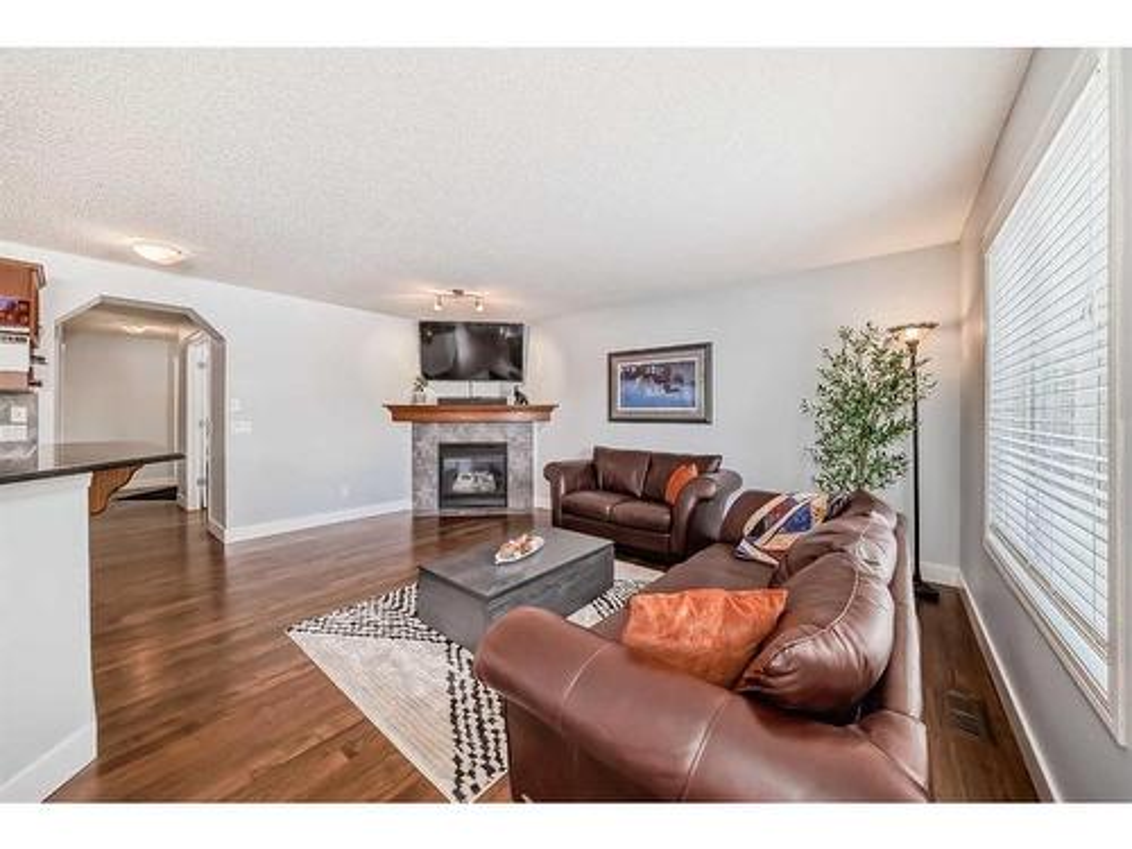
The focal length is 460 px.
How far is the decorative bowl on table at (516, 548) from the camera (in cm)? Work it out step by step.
Opposite edges: (494, 559), (544, 538)
Real size ≈ 30.9 cm
Apparent size = √((544 - 494)² + (559 - 538)²) = 54 px
Depth = focal length · real size / apparent size = 460 · 30.9 / 54 = 263.2 cm
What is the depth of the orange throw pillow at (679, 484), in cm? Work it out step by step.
Opposite edges: (696, 464), (665, 502)
Real size ≈ 40.9 cm
Apparent size = √((696 - 665)² + (502 - 464)²) = 49 px
Depth = focal length · real size / apparent size = 460 · 40.9 / 49 = 384.0 cm
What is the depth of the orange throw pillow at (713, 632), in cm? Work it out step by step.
Opposite edges: (623, 625), (777, 625)
Real size ≈ 35.9 cm
Apparent size = 777 - 623 = 154 px
Depth = focal length · real size / apparent size = 460 · 35.9 / 154 = 107.2 cm
